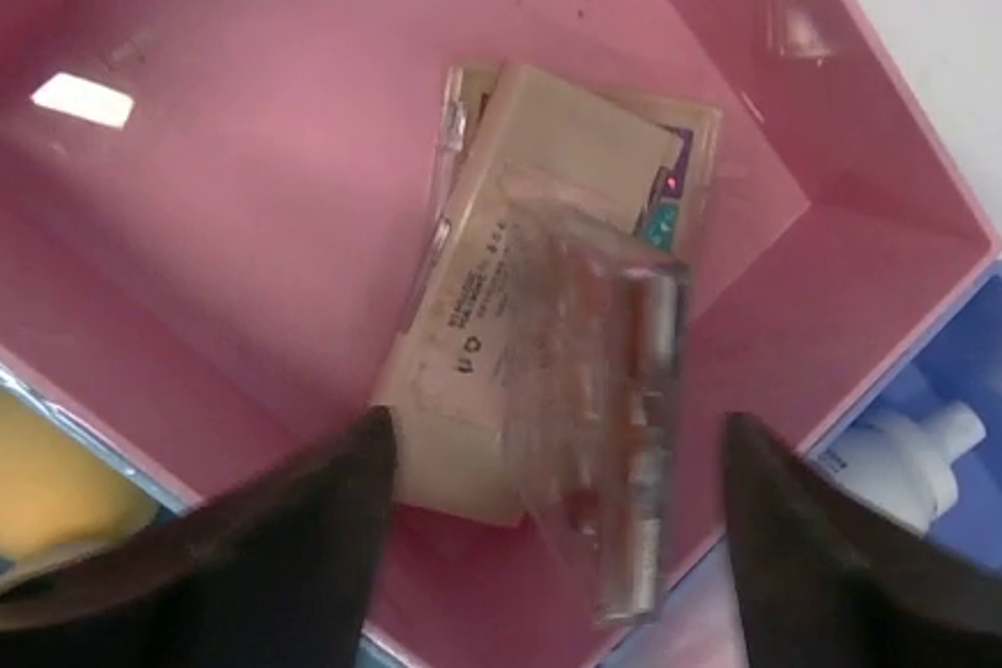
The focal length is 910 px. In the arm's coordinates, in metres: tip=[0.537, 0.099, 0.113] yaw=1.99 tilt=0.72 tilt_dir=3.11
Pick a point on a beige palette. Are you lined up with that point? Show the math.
Beige palette: pixel (501, 208)
Going straight down, the gripper lands at: (468, 340)
Error right in the picture ≈ 0.008 m
Error up in the picture ≈ 0.029 m
Picture right, in the arm's axes = (cos(yaw), sin(yaw)) = (cos(1.99), sin(1.99)) = (-0.407, 0.913)
Picture up, in the arm's axes = (-sin(yaw), cos(yaw)) = (-0.913, -0.407)
Move = error right × picture right + error up × picture up = 0.008 × (-0.407, 0.913) + 0.029 × (-0.913, -0.407) = (-0.030, -0.004) m
Goal = tip + move = (0.537, 0.099) + (-0.030, -0.004) = (0.507, 0.095) m
Length of the move = √((-0.030)² + (-0.004)²) = 0.030 m
Lined up (within 0.02 m)? 0.030 ≥ 0.02, so no
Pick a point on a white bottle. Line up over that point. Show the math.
White bottle: pixel (897, 461)
Going straight down, the gripper lands at: (468, 340)
Error right in the picture ≈ 0.115 m
Error up in the picture ≈ -0.044 m
Picture right, in the arm's axes = (cos(yaw), sin(yaw)) = (cos(1.99), sin(1.99)) = (-0.407, 0.913)
Picture up, in the arm's axes = (-sin(yaw), cos(yaw)) = (-0.913, -0.407)
Move = error right × picture right + error up × picture up = 0.115 × (-0.407, 0.913) + (-0.044) × (-0.913, -0.407) = (-0.007, 0.123) m
Goal = tip + move = (0.537, 0.099) + (-0.007, 0.123) = (0.530, 0.222) m
Length of the move = √((-0.007)² + 0.123²) = 0.123 m
Lined up before moving (within 0.02 m)? 0.123 ≥ 0.02, so no
